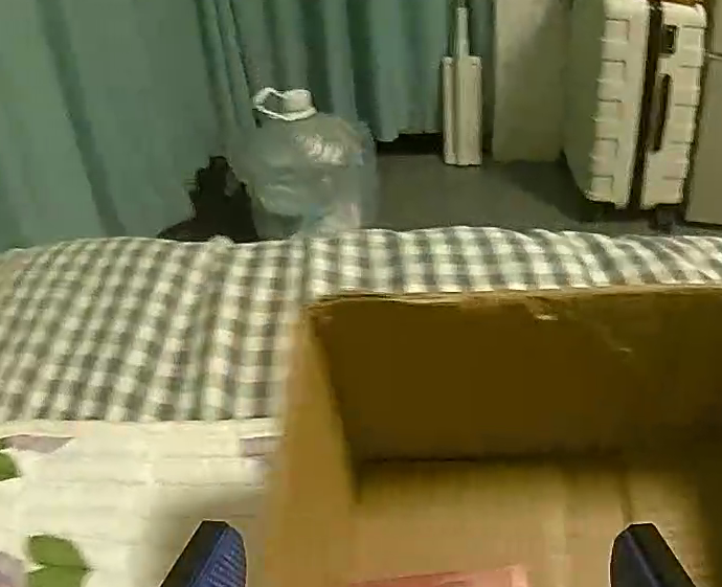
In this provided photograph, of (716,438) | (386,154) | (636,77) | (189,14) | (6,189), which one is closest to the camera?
(716,438)

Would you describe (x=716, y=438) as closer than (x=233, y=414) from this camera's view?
Yes

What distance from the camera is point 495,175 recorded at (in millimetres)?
1934

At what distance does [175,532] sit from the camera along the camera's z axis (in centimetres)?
24.0

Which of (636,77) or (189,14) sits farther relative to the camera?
(189,14)

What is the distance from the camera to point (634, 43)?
4.352 ft

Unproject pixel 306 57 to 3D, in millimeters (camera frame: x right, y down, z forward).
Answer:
(-185, -758, 1963)

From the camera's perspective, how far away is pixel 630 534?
0.097m

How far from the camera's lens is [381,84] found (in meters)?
1.952

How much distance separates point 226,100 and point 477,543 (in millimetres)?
1972

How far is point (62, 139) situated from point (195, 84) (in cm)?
71.2

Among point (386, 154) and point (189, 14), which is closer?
point (189, 14)

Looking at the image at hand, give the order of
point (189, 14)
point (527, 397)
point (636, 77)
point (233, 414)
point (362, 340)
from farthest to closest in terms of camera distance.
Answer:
point (189, 14) > point (636, 77) > point (233, 414) > point (527, 397) > point (362, 340)

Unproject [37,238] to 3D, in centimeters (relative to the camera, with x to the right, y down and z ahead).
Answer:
(-65.4, -12.5, 118.1)

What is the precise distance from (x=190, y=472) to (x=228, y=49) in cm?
189.8

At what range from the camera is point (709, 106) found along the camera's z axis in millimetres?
1389

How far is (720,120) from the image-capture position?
140.4 centimetres

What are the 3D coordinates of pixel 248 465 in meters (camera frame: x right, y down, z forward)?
(-0.048, 0.071, 0.262)

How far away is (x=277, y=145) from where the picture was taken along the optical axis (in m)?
1.395

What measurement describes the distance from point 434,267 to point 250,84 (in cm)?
183.5

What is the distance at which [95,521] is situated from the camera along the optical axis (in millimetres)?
241

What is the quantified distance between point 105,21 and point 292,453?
1518mm

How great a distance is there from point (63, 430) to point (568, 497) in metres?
0.226
